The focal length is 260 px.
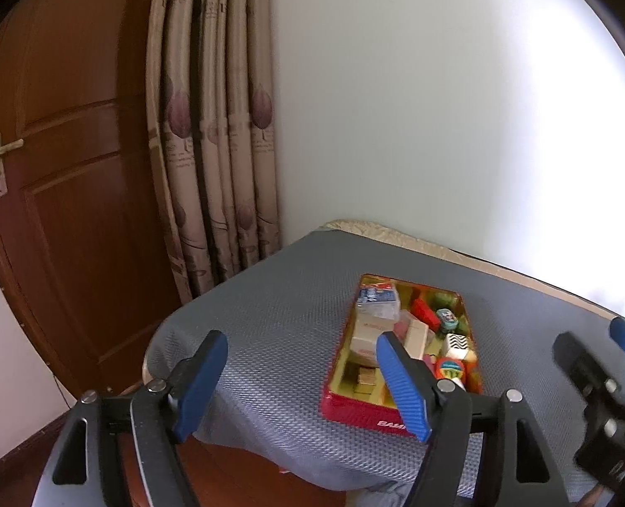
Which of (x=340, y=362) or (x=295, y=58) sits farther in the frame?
(x=295, y=58)

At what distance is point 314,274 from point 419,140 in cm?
47.9

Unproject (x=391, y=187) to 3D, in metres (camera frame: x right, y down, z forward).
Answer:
(0.236, -0.198, 0.716)

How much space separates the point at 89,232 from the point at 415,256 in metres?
0.950

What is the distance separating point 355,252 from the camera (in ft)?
2.095

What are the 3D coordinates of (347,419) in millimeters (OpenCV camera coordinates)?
(41, 181, 235)

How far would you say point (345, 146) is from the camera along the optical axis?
2.467ft

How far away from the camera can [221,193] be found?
0.761 m

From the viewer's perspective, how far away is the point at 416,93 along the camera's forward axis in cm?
58.0

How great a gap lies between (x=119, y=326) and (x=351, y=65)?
116.5 centimetres

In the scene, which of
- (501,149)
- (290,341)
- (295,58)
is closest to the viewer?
(290,341)

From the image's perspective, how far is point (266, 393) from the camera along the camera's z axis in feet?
0.929

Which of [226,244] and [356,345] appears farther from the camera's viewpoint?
[226,244]

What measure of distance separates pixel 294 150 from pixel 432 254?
0.581 meters

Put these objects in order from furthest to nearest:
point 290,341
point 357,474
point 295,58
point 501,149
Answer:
1. point 295,58
2. point 501,149
3. point 290,341
4. point 357,474

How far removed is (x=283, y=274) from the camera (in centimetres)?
53.5

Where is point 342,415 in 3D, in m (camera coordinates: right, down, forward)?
(0.034, 0.175, 0.234)

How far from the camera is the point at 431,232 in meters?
0.687

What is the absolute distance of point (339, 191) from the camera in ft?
2.688

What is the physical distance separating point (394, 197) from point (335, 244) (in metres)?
0.238

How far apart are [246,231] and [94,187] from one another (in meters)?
0.554

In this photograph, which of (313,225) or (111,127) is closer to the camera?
(111,127)

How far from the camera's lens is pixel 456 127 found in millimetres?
561
